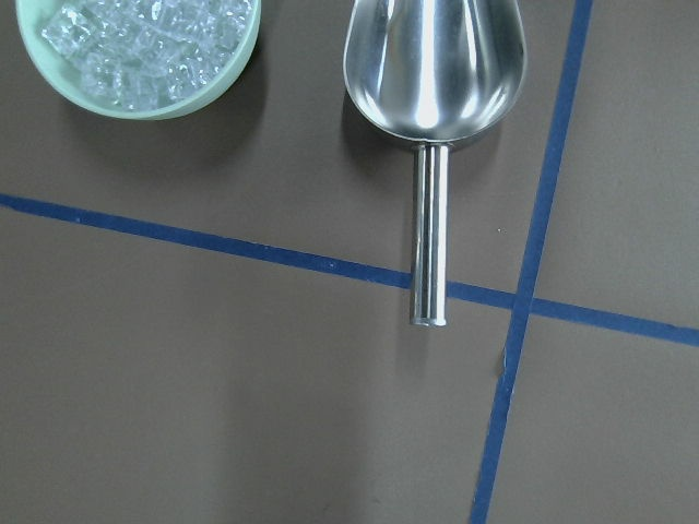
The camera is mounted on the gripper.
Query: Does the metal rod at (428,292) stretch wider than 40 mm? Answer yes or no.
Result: No
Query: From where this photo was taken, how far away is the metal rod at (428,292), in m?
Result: 0.256 m from the camera.
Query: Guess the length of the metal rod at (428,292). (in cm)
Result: I'd put the metal rod at (428,292) at 9.3 cm.
